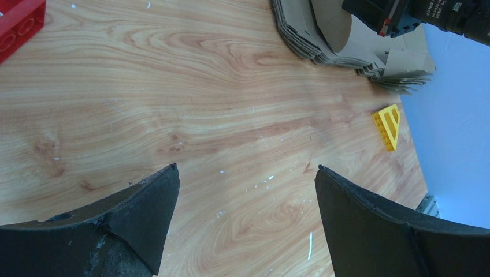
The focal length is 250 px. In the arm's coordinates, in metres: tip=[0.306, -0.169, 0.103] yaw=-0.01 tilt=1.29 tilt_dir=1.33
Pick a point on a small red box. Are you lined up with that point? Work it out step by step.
Small red box: at (22, 12)
Going straight down, the gripper lands at: (179, 186)
Error right in the picture ≈ -0.124 m
Error up in the picture ≈ 0.084 m
Picture right, in the arm's axes = (cos(yaw), sin(yaw)) = (cos(-0.01), sin(-0.01)) = (1.000, -0.010)
Picture up, in the arm's axes = (-sin(yaw), cos(yaw)) = (0.010, 1.000)
Move = error right × picture right + error up × picture up = -0.124 × (1.000, -0.010) + 0.084 × (0.010, 1.000) = (-0.123, 0.085) m
Target = tip + move = (0.306, -0.169) + (-0.123, 0.085) = (0.183, -0.084) m
Distance to move = √((-0.123)² + 0.085²) = 0.150 m
Lined up (within 0.02 m)? 0.150 ≥ 0.02, so no
